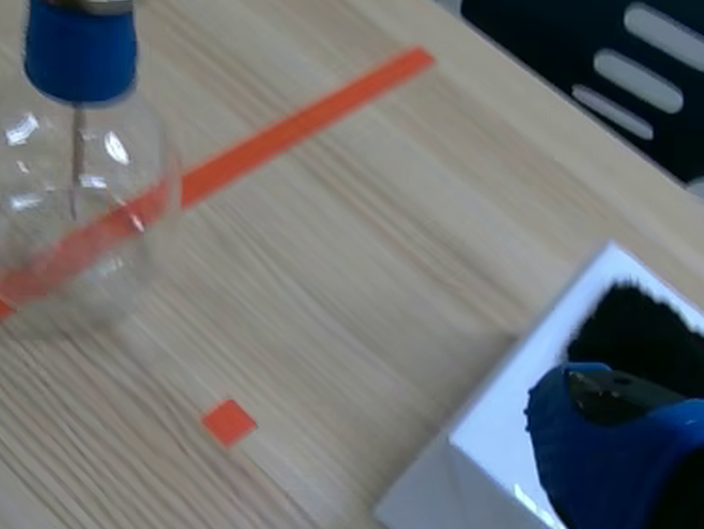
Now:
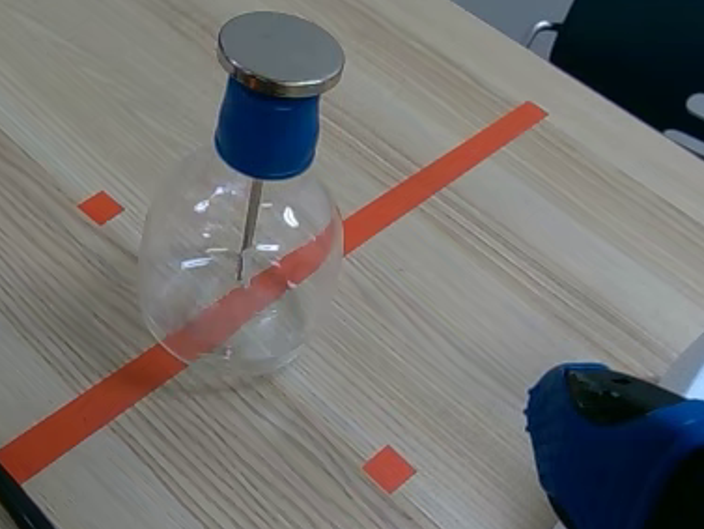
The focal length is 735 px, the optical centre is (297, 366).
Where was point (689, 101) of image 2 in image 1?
[597, 59]
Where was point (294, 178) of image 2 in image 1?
[116, 107]
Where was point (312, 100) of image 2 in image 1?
[123, 18]
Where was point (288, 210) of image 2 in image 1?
[115, 143]
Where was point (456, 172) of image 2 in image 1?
[333, 116]
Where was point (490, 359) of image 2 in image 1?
[348, 311]
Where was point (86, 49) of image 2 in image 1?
out of view
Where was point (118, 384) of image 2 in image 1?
out of view
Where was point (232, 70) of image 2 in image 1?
out of view
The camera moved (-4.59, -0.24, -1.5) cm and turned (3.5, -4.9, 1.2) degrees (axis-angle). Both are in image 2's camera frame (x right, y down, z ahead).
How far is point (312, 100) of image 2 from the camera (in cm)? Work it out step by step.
Match in image 1: (123, 18)
Lens distortion: small
Without the rotation = (123, 18) rotated by (-3.5, 4.9, -1.2) degrees = (185, 80)
Disparity in x = 185 − 312 = -127 px
Pixels from centre = 185 − 297 = -112 px
Depth = (focal length × move right − pixels from centre × move ahead) / disparity = (735 × (-4.59) − (-112) × (-1.5)) / (-127) = (-3373.65 − 168) / (-127) = -3541.65 / (-127) = 27.9 cm
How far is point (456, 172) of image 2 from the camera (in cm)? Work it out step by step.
Match in image 1: (333, 116)
Lens distortion: small
Without the rotation = (333, 116) rotated by (-3.5, 4.9, -1.2) degrees = (390, 162)
Disparity in x = 390 − 456 = -66 px
Pixels from centre = 390 − 297 = 93 px
Depth = (focal length × move right − pixels from centre × move ahead) / disparity = (735 × (-4.59) − 93 × (-1.5)) / (-66) = (-3373.65 − (-139.5)) / (-66) = -3234.15 / (-66) = 49.0 cm
